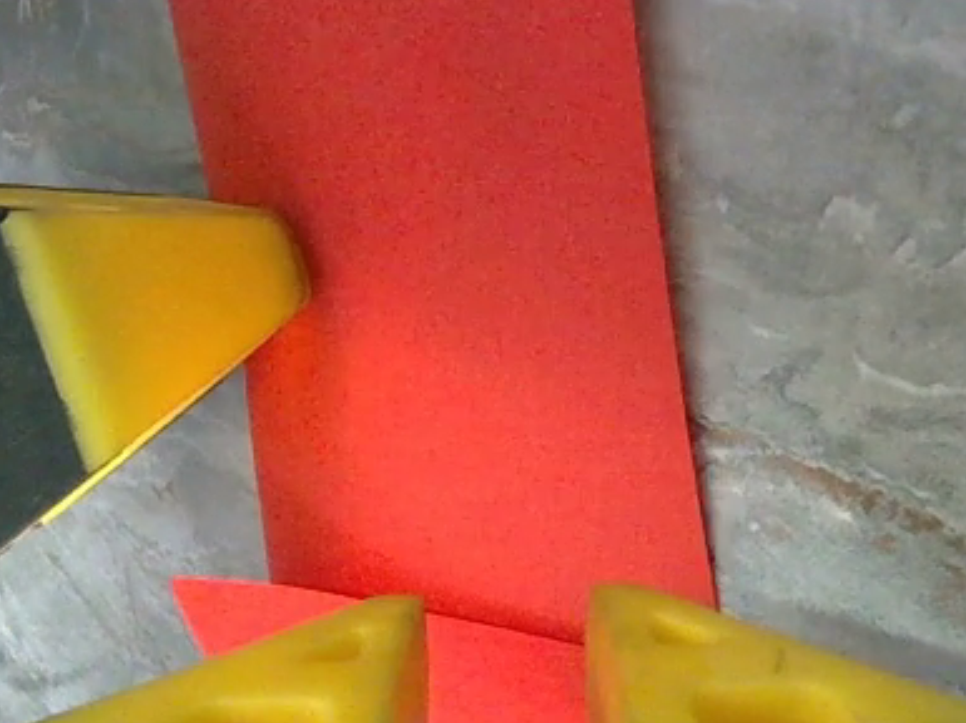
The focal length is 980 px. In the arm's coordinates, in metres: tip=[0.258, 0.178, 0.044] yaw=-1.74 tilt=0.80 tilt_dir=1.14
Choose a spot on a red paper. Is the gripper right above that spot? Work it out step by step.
Red paper: at (407, 31)
Where the gripper would land: (688, 520)
Offset right in the image ≈ -0.042 m
Offset up in the image ≈ 0.055 m
Image right, in the arm's axes = (cos(yaw), sin(yaw)) = (cos(-1.74), sin(-1.74)) = (-0.168, -0.986)
Image up, in the arm's axes = (-sin(yaw), cos(yaw)) = (0.986, -0.168)
Move = offset right * image right + offset up * image up = -0.042 * (-0.168, -0.986) + 0.055 * (0.986, -0.168) = (0.061, 0.032) m
Target = tip + move = (0.258, 0.178) + (0.061, 0.032) = (0.319, 0.210) m
Length of the move = sqrt(0.061^2 + 0.032^2) = 0.069 m
Lined up (within 0.02 m)? 0.069 >= 0.02, so no
